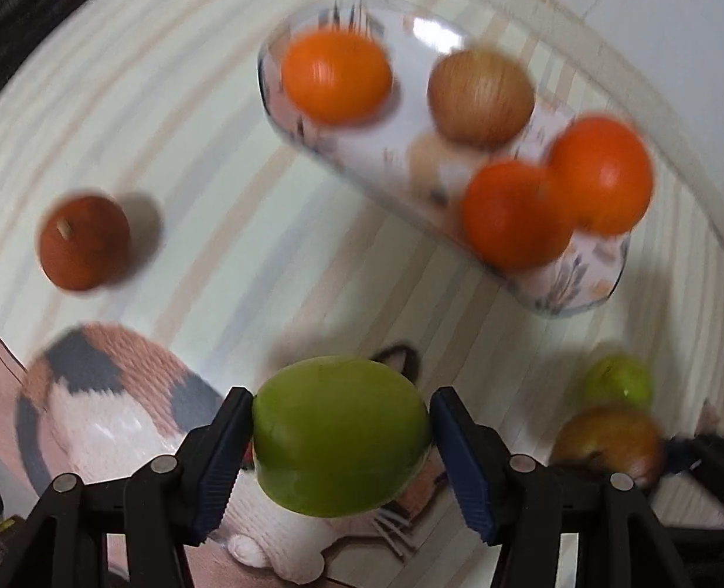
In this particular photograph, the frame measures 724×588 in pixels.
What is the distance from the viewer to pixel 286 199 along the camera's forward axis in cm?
19.8

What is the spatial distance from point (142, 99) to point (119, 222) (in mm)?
110

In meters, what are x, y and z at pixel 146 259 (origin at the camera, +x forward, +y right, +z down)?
(0.180, -0.123, -0.020)

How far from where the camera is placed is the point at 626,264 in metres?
0.240

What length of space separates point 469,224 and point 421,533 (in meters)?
0.184

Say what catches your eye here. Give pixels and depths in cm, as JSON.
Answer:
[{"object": "matte rust-coloured mandarin", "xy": [84, 243], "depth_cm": 13.1}, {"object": "striped tablecloth", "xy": [115, 94], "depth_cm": 18.6}]

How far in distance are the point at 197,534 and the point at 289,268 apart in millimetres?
150

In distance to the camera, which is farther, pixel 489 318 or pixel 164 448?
pixel 489 318

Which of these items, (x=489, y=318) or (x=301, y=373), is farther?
(x=489, y=318)

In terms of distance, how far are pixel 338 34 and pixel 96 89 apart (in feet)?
0.625

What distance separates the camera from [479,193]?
168 millimetres

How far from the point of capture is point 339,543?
0.177 metres

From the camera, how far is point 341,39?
15.6 centimetres

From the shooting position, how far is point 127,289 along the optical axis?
0.576 feet

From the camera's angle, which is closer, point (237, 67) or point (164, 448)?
point (164, 448)

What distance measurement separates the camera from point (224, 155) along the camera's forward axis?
0.640 ft

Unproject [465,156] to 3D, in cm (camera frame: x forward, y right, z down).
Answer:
(21.3, 6.7, -8.8)

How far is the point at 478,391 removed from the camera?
7.99 inches
